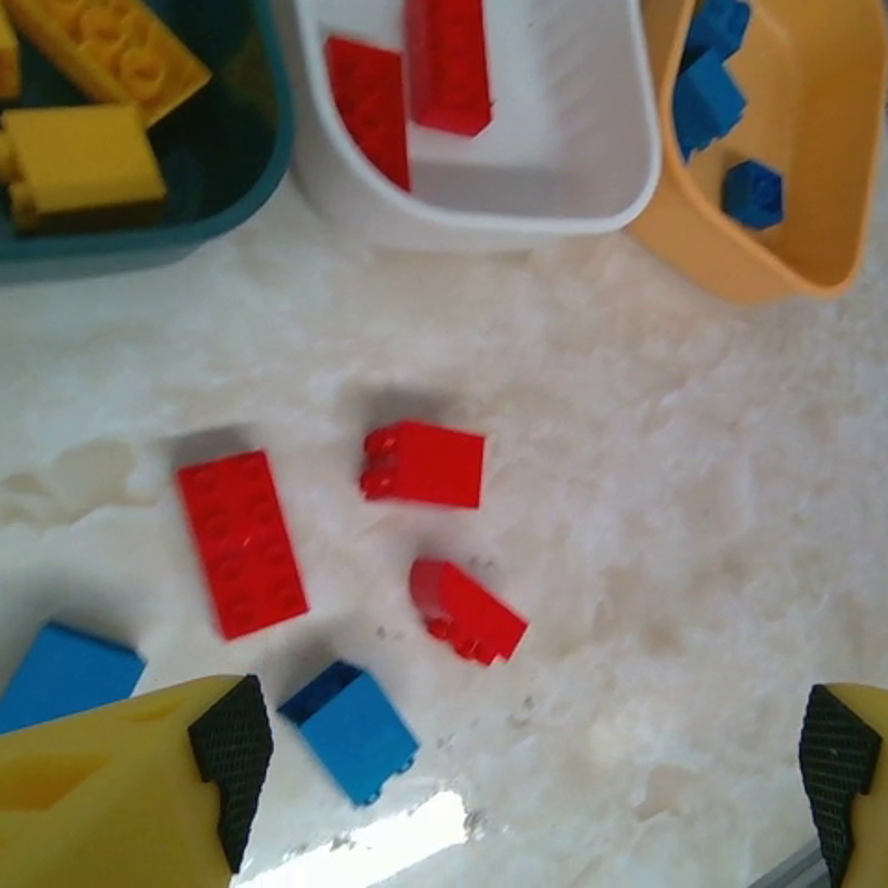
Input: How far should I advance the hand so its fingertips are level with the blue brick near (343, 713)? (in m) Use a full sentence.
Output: Measured along the approach axis, the fingertips are short of the blue brick near (343, 713) by 0.123 m.
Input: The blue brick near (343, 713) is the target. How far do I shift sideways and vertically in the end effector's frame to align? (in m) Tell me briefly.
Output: Shift 0.069 m left and 0.128 m down.
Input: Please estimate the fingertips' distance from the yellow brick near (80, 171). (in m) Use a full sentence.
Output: The straight-line distance between the gripper tips and the yellow brick near (80, 171) is 0.234 m.
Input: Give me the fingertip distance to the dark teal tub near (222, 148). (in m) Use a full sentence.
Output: From the end effector fingertips to the dark teal tub it is 0.259 m.
